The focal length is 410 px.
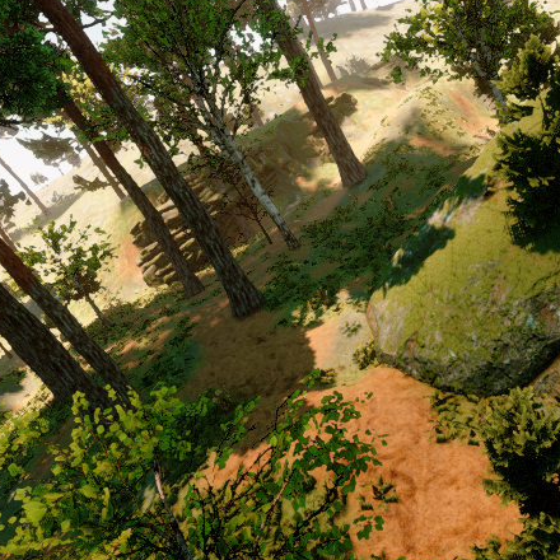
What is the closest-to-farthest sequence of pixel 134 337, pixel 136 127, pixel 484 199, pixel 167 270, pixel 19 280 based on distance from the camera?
pixel 484 199 → pixel 19 280 → pixel 136 127 → pixel 134 337 → pixel 167 270

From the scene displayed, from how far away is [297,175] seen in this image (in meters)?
40.8

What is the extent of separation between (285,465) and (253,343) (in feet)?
35.8

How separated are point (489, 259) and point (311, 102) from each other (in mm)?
22649

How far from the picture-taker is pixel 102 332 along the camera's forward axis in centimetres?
2789

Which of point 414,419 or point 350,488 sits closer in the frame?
point 350,488

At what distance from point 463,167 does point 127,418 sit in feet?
70.1

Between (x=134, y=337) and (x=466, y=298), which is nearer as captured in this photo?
(x=466, y=298)

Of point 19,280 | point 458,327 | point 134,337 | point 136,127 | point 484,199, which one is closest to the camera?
point 458,327

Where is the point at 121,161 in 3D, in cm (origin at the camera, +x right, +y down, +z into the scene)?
(-2734, -2105, 7459)

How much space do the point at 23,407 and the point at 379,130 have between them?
108 ft

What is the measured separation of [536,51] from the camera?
7258mm

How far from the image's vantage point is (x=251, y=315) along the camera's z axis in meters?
18.8

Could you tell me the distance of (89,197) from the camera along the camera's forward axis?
2580 inches

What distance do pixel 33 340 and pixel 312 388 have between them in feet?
33.1

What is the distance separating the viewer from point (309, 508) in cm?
871

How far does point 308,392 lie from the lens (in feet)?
39.4

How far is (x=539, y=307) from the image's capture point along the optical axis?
26.9 ft

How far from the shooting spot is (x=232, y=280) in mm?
18638

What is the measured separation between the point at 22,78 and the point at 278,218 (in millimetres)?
13335

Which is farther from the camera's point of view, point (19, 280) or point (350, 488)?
point (19, 280)

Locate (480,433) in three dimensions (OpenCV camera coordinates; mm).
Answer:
(2244, 1708, 4370)

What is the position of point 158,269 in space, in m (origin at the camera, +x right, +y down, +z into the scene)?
(-10.10, -0.99, 36.08)
